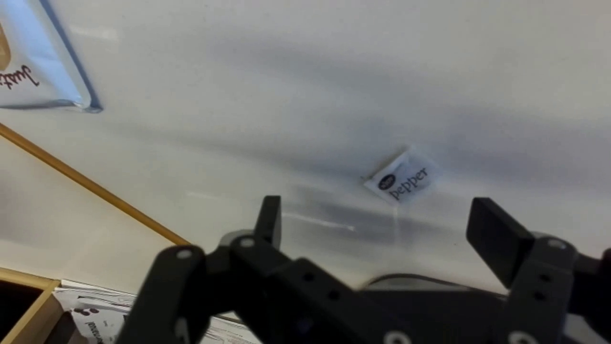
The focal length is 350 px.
### What's the grasp width for the white sachet located at [405, 177]? Use a full sentence.
The real-world width of the white sachet located at [405, 177] is close to 3.6 centimetres.

